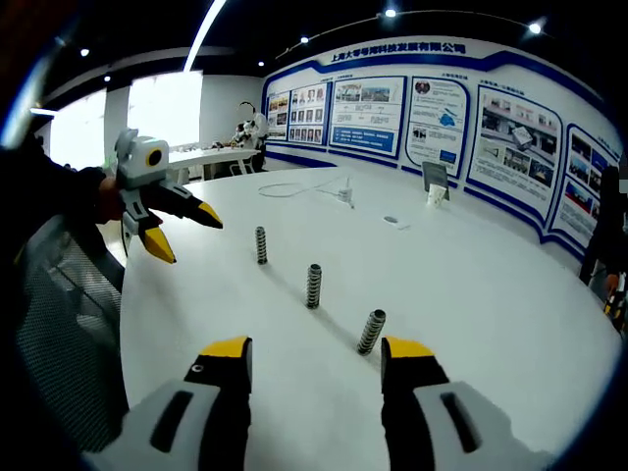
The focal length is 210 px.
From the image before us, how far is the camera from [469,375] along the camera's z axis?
0.147 metres

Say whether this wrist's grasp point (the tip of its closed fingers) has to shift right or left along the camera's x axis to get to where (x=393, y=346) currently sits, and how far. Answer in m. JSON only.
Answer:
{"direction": "right", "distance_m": 0.034}

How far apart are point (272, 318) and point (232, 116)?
503.3 centimetres

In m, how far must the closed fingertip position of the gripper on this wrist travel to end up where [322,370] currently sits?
0.073

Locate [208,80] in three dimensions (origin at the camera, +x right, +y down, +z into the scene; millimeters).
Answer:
(-2402, -3530, 3011)

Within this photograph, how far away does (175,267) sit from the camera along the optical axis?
0.272 metres

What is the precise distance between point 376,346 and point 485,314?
0.200 metres

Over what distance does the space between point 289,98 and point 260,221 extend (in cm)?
394.5

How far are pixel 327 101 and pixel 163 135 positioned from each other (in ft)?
11.068

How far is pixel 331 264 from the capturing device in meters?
0.326

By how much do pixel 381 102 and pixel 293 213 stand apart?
2362mm

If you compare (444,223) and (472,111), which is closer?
(444,223)

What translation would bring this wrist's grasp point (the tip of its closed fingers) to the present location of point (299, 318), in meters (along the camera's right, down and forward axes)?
(-0.025, 0.026, 0.099)

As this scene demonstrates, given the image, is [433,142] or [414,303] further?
[433,142]

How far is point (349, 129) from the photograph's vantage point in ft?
8.282

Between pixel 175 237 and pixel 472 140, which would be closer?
pixel 175 237

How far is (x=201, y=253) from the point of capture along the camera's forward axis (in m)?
0.314

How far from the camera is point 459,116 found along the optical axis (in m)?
1.389

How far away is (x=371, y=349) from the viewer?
18.2 cm

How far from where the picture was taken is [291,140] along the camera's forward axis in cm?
360.4

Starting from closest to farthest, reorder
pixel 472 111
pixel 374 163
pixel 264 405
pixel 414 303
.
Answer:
pixel 264 405, pixel 414 303, pixel 472 111, pixel 374 163

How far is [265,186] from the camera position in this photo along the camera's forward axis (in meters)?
0.704

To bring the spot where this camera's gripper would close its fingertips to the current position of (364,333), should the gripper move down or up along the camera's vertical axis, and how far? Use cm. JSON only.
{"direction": "down", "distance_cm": 2.3}

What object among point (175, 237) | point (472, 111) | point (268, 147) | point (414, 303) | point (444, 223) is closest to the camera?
point (414, 303)

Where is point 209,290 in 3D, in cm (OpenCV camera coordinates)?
(-14.4, 6.5, 24.3)

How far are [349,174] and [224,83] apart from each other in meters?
4.511

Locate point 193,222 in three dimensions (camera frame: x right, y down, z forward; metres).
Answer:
(-0.289, -0.045, 0.417)
